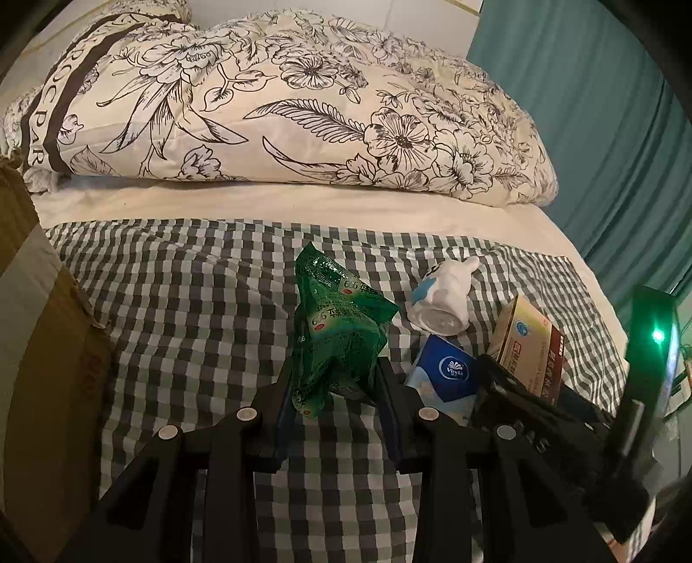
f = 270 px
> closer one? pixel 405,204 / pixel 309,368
Pixel 309,368.
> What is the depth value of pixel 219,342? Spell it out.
One hundred sixty-six millimetres.
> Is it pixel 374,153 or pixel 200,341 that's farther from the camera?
Pixel 374,153.
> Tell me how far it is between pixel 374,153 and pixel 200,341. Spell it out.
Two hundred sixty-six millimetres.
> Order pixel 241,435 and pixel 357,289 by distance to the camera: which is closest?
Pixel 241,435.
